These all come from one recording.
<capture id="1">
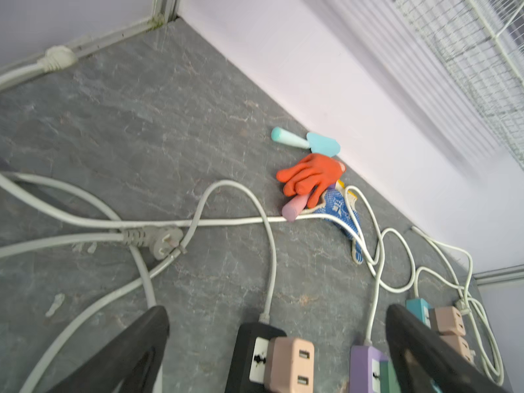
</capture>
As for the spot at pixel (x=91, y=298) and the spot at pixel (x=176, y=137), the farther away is the spot at pixel (x=176, y=137).
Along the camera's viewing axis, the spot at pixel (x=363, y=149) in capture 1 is 56.4 cm out.
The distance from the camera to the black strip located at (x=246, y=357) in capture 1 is 22.7 cm.
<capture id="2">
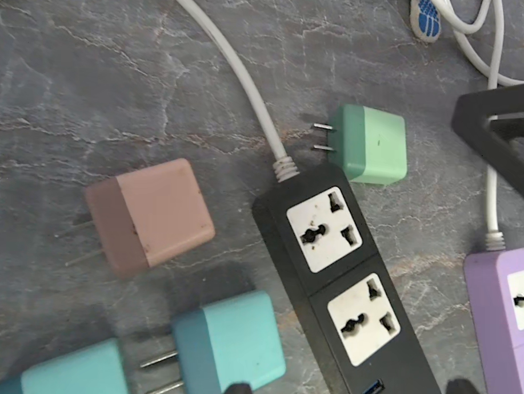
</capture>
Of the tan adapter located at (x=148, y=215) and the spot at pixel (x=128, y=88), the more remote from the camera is the spot at pixel (x=128, y=88).
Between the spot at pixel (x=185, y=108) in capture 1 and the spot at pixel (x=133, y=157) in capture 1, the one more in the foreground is the spot at pixel (x=133, y=157) in capture 1.
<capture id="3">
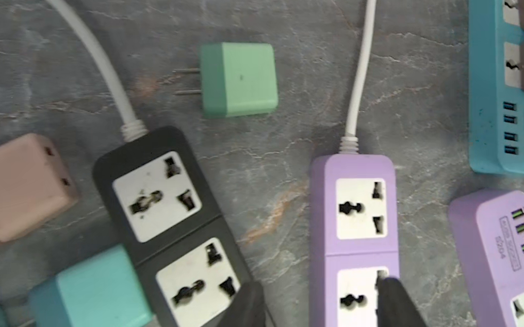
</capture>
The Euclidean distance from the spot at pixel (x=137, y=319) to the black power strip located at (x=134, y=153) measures 7.8 cm.
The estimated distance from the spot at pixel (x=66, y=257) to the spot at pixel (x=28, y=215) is 3.7 cm.
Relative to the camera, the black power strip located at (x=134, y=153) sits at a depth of 20.0 cm.
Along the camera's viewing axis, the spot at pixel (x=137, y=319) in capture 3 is 20.3 cm out.
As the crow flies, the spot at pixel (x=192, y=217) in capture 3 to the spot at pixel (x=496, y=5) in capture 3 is 26.5 cm.
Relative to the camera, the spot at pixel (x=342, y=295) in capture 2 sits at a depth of 20.0 cm.
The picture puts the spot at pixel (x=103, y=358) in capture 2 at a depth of 17.9 cm.
